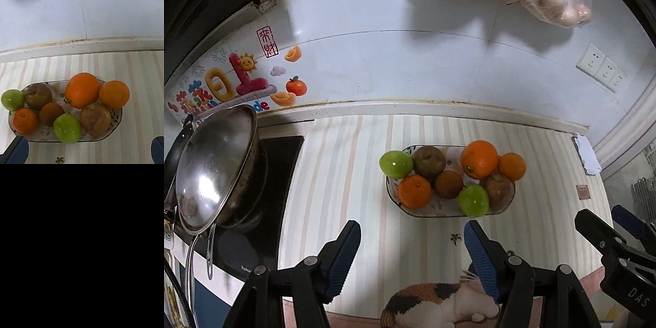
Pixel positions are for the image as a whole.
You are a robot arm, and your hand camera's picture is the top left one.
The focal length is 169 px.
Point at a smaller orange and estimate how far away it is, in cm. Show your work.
Pixel: (114, 94)
Edges: (105, 106), (123, 82)
Size in pixels = √((123 - 105)² + (106 - 82)²) = 30 px
Real size ≈ 6.2 cm
Depth = focal length · real size / size in pixels = 169 · 6.2 / 30 = 34.9 cm
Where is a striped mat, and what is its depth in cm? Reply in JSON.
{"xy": [158, 81], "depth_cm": 43.3}
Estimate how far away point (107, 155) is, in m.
0.347
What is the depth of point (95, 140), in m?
0.369
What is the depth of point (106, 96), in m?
0.342
